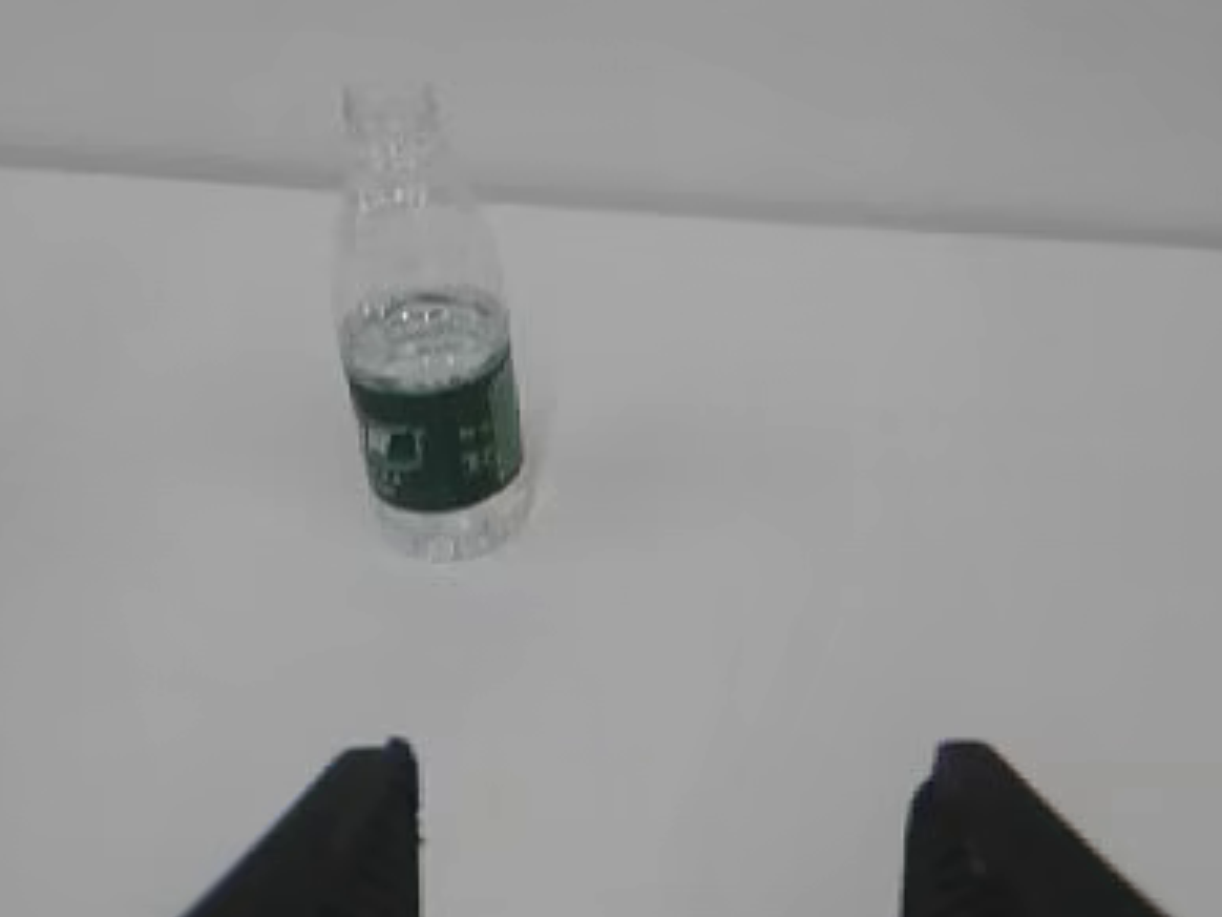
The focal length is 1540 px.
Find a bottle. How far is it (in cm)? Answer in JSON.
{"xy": [423, 322], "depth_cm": 51.8}
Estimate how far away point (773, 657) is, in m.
0.539
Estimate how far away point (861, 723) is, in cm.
51.5
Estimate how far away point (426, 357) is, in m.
0.524
